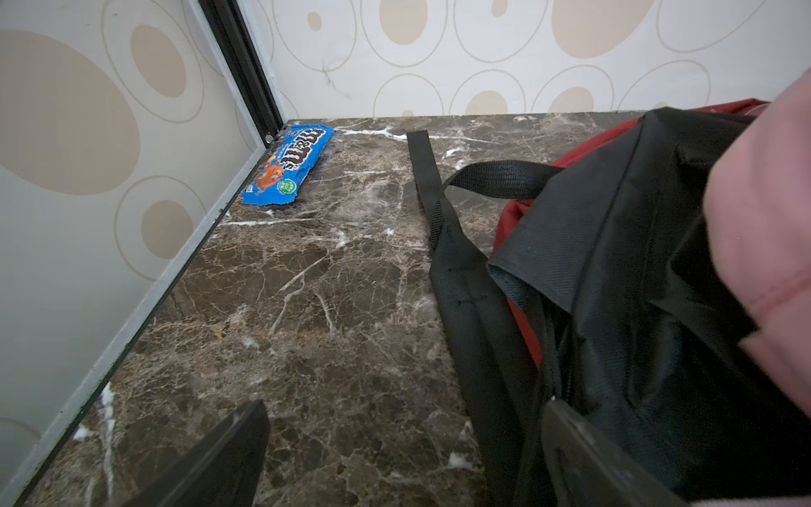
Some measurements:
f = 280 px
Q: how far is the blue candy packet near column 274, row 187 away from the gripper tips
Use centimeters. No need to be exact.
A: Approximately 25 cm.
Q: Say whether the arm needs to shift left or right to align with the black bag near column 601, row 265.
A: Easy: right.
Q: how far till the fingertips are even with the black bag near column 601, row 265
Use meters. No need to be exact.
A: I'd say 0.06 m.
